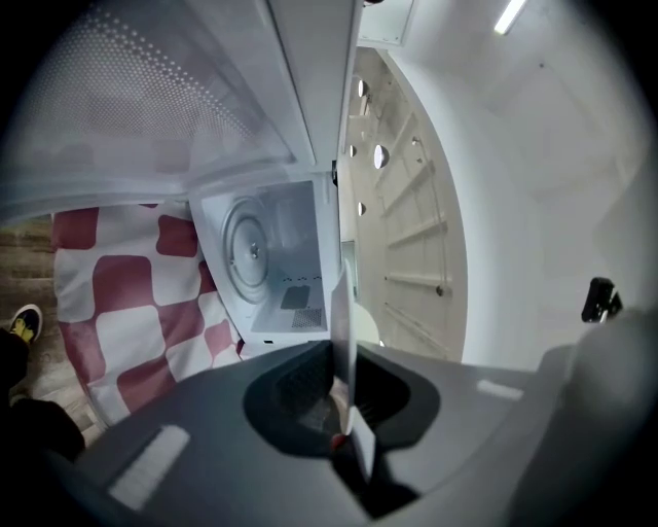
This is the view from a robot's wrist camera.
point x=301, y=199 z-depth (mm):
441
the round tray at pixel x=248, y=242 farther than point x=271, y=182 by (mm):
166
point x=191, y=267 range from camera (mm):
218
